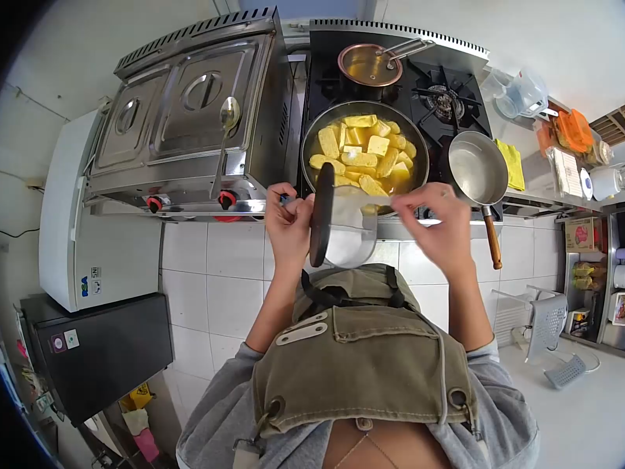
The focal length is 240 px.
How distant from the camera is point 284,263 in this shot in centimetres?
32.4

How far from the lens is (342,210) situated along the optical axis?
0.392 metres

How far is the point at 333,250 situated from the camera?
38.6 cm

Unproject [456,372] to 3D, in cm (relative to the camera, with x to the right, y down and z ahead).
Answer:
(14.6, 14.7, 18.7)

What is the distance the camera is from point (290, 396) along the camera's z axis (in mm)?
172

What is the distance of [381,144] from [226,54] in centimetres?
46.0

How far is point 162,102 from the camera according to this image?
1.394ft

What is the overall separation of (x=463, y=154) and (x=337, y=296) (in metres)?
0.516

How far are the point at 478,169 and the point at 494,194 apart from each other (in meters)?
0.086

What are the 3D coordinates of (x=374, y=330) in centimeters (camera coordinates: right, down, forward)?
(6.6, 10.6, 24.1)

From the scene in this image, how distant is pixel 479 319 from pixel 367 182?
370mm

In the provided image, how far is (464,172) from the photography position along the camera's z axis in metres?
0.549

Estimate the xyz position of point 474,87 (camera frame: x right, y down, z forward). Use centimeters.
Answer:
(55.2, -52.6, 57.6)

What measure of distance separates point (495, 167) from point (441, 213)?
0.482m

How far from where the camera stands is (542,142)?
71.3 centimetres

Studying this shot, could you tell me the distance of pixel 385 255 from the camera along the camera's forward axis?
1367mm

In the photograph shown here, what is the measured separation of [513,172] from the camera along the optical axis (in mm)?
592

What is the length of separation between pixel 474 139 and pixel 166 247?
71.22 inches
